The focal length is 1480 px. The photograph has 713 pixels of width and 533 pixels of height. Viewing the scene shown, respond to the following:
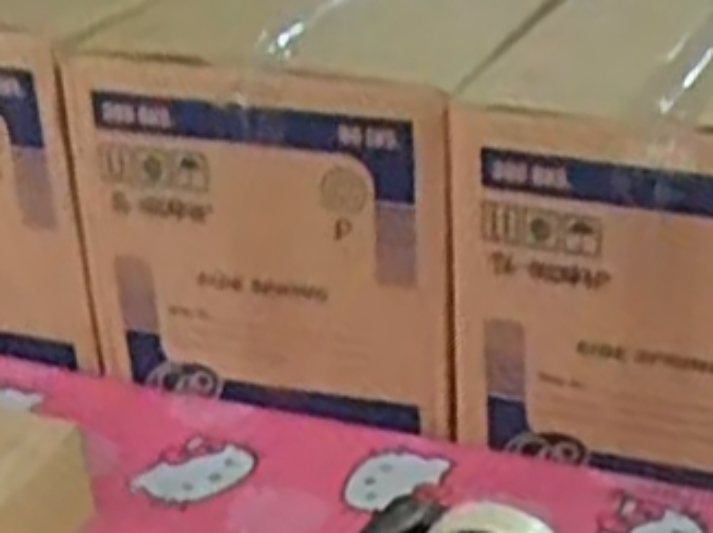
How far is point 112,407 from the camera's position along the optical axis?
109.6 cm

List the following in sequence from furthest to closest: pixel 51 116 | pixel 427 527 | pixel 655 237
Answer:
pixel 51 116 > pixel 655 237 > pixel 427 527

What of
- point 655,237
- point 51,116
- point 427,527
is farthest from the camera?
point 51,116

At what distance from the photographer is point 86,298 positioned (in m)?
1.117

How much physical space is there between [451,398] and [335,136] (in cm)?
19.9

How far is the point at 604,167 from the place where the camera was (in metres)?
0.887

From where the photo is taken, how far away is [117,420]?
1.082 metres

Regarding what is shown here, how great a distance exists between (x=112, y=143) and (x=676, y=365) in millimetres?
408

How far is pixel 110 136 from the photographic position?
1.035m

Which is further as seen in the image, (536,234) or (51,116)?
(51,116)

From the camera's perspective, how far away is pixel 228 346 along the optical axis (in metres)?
1.087

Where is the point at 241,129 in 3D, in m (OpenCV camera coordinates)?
(-0.073, -0.088, 0.986)

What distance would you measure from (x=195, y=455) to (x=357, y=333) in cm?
14.0

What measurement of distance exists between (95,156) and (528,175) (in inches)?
12.34

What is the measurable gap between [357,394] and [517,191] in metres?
0.222

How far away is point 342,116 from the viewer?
96.8 cm

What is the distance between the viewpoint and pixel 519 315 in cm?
96.9

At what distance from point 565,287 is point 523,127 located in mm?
111

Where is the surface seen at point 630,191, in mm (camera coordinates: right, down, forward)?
(166, -46, 891)

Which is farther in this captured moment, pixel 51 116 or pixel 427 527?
pixel 51 116

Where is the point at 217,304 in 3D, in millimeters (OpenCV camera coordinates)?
(-97, 28, 1072)

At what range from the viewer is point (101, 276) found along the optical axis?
110.3 cm
